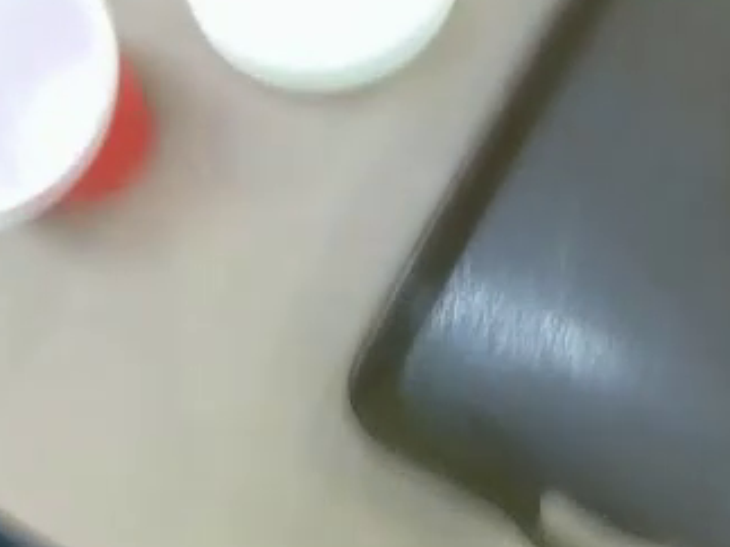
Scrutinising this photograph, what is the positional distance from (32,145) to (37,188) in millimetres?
15

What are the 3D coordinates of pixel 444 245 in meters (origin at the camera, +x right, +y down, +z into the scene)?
(0.033, -0.012, 0.343)

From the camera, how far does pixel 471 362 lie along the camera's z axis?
1.166ft

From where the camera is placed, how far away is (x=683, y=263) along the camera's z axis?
350 mm

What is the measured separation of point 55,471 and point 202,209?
142mm

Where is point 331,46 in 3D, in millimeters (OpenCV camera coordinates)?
(-16, -92, 327)

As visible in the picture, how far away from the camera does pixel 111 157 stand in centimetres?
32.3

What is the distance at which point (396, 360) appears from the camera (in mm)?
352

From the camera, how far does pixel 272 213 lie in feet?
1.199

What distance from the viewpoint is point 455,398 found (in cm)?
35.5

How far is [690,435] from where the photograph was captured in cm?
34.7

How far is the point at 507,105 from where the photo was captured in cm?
33.2

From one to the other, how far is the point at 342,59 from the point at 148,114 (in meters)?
0.093

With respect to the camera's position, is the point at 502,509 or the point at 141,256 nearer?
the point at 502,509

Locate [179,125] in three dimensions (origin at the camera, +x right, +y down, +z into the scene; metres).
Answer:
(-0.086, -0.068, 0.370)

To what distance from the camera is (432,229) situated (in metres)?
0.331

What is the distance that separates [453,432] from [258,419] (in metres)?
0.087

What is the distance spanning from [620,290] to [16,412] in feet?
0.945

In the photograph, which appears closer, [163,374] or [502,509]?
[502,509]

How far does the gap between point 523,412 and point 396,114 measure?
0.144m
